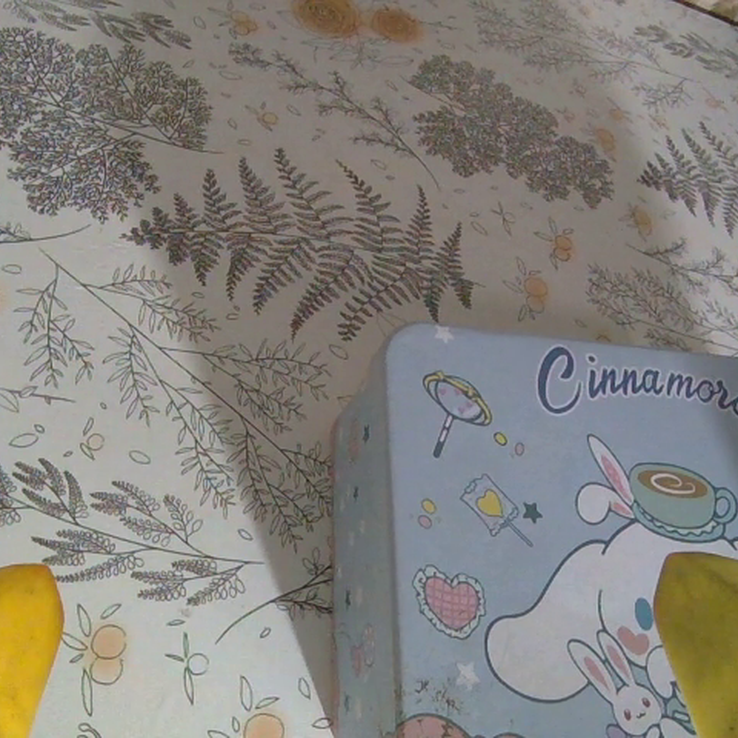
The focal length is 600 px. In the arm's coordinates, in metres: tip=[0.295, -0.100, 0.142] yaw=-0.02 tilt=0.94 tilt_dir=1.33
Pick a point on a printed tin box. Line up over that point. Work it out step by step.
Printed tin box: at (521, 477)
Spot straight below the gripper: (250, 630)
Gap right in the image ≈ 0.064 m
Gap up in the image ≈ 0.036 m
Image right, in the arm's axes = (cos(yaw), sin(yaw)) = (cos(-0.02), sin(-0.02)) = (1.000, -0.020)
Image up, in the arm's axes = (-sin(yaw), cos(yaw)) = (0.020, 1.000)
Move = gap right × image right + gap up × image up = 0.064 × (1.000, -0.020) + 0.036 × (0.020, 1.000) = (0.065, 0.035) m
Goal = tip + move = (0.295, -0.100) + (0.065, 0.035) = (0.360, -0.065) m
Distance to move = √(0.065² + 0.035²) = 0.074 m
Lined up before moving (within 0.02 m)? 0.074 ≥ 0.02, so no
